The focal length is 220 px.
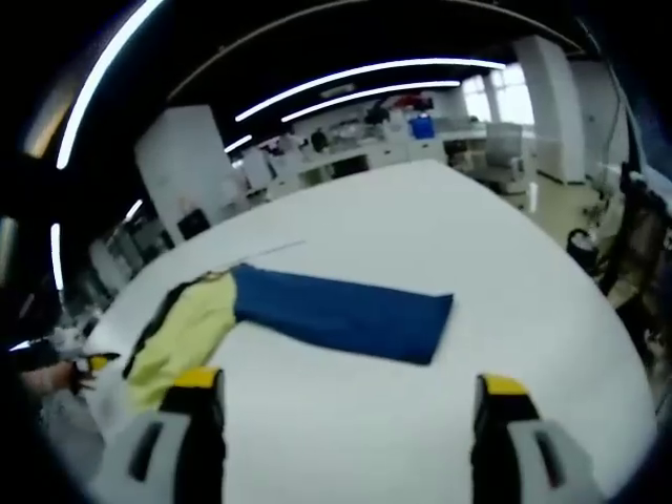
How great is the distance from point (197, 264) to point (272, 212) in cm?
36.9

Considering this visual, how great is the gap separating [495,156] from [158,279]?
280.5cm

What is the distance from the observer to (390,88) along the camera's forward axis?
171.87 inches

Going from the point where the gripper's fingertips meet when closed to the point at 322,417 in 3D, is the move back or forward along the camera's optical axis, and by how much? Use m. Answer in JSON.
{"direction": "forward", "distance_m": 0.038}

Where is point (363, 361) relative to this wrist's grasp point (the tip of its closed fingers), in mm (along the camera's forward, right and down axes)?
(76, 5, 32)

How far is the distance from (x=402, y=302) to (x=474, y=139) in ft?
9.553

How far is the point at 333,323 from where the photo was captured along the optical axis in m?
0.250

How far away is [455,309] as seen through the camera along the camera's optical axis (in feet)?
0.714

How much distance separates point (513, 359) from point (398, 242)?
0.263 meters

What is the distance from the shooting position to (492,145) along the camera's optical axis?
63.05 inches

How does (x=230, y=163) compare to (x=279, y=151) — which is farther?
(x=279, y=151)

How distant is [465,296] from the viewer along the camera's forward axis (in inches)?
8.90

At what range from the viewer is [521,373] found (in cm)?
13.2

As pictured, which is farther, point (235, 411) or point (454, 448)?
point (235, 411)

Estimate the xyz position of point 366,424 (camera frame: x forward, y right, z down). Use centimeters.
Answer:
(15.0, 1.7, 12.5)

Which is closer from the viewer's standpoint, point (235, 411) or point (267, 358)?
point (235, 411)

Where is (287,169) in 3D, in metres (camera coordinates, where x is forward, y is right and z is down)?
(2.258, -0.677, -1.172)

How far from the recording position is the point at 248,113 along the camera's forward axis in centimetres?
355.3

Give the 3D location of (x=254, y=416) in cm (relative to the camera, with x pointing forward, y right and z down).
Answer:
(17.7, -9.4, 14.7)

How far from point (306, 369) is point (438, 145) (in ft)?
7.776

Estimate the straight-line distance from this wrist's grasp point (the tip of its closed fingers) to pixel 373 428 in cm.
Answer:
7.4

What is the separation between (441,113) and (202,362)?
681.7 cm

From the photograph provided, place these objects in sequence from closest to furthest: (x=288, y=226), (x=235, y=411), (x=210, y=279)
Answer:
(x=235, y=411), (x=210, y=279), (x=288, y=226)

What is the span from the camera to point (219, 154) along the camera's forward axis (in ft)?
8.705

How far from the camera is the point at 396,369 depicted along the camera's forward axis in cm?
18.6

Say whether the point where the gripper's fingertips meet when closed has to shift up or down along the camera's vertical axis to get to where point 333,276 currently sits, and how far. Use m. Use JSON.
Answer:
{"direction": "up", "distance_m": 0.049}

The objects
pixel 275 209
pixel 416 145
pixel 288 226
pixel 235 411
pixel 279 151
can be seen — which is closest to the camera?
pixel 235 411
